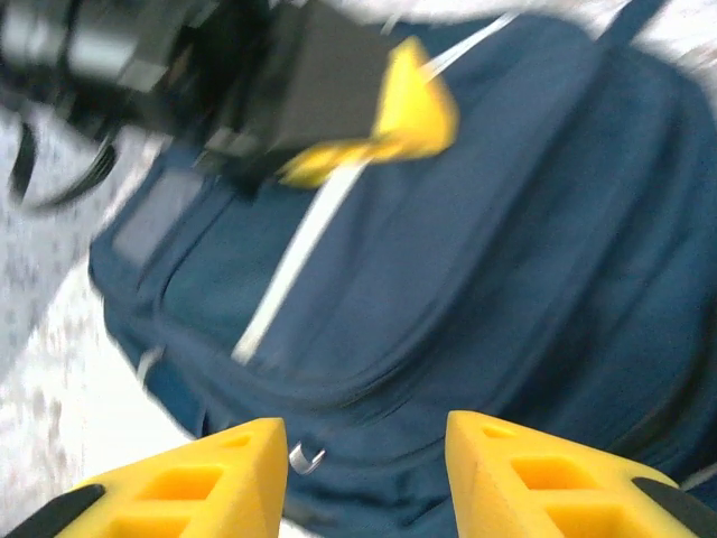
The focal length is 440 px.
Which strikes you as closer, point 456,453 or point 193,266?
point 456,453

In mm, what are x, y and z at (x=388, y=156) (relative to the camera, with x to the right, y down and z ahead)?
(10, -42, 162)

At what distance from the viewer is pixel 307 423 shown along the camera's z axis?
0.511 ft

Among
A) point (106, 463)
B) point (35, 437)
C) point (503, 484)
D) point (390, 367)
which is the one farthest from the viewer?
point (35, 437)

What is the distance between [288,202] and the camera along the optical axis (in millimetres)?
211

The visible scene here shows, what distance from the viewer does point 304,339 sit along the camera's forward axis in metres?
0.152

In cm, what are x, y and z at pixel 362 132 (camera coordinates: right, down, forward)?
(0.1, -4.5, 14.4)

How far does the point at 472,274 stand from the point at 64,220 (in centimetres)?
71.7

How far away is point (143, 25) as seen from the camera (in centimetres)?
12.0

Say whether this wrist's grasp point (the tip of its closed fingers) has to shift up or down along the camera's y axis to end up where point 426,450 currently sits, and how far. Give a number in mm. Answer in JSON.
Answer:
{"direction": "down", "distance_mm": 24}

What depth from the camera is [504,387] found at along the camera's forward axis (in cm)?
14.0

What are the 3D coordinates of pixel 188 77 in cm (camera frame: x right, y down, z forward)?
(-5.1, -5.7, 13.0)

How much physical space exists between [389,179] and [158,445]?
33.2 cm

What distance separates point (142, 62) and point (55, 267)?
2.208 ft

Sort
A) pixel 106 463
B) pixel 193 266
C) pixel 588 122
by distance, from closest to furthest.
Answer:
pixel 588 122 < pixel 193 266 < pixel 106 463

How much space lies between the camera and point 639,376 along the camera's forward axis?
14.6cm

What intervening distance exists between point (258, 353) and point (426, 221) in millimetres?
76

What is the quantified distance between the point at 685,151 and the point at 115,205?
0.699 meters

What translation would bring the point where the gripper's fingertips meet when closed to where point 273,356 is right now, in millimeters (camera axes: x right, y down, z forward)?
(-31, -5, 61)

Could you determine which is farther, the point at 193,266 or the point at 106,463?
the point at 106,463

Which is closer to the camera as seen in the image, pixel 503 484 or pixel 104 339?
pixel 503 484

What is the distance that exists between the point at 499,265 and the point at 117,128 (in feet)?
0.471

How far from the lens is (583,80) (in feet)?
0.529

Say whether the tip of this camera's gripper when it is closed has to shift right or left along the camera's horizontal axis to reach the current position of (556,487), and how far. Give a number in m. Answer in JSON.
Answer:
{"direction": "right", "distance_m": 0.032}

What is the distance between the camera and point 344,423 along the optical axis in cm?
15.0

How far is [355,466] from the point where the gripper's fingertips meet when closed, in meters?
0.072

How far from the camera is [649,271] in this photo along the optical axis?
149mm
